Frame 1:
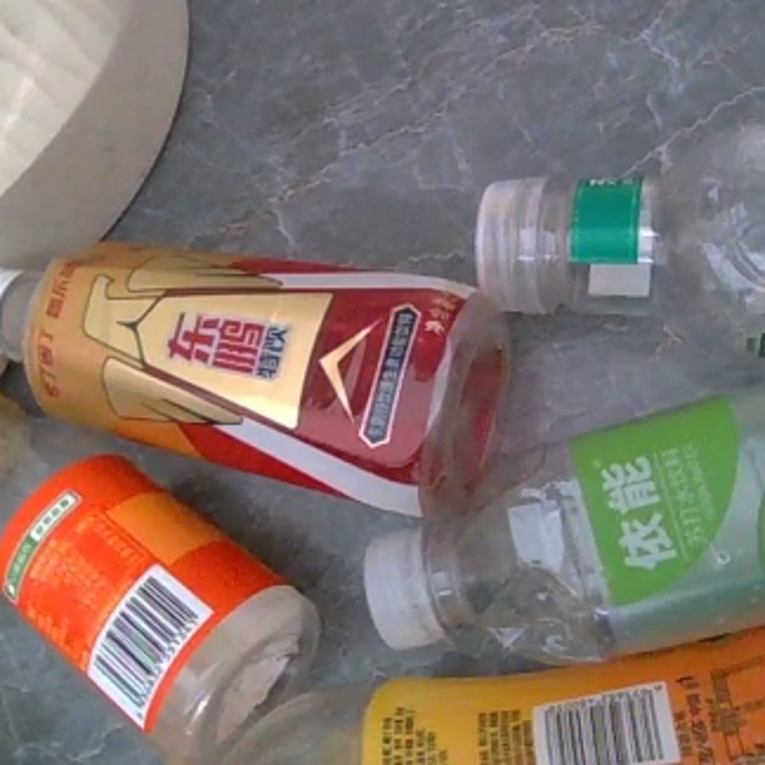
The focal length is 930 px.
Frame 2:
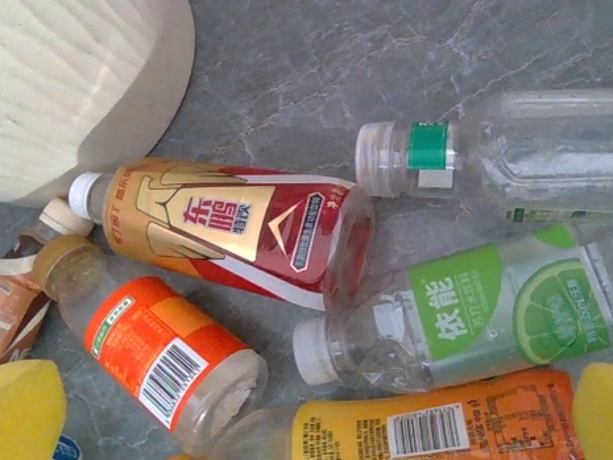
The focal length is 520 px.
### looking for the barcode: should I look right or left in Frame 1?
left

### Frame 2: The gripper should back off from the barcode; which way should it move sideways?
right

